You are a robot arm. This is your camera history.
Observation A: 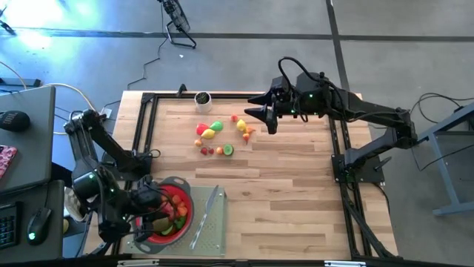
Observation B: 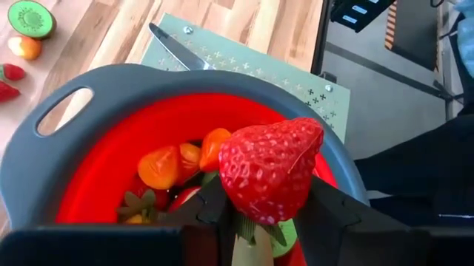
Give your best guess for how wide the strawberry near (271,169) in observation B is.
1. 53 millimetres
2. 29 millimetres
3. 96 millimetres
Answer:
2
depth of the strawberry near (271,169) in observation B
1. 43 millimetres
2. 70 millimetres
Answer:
2
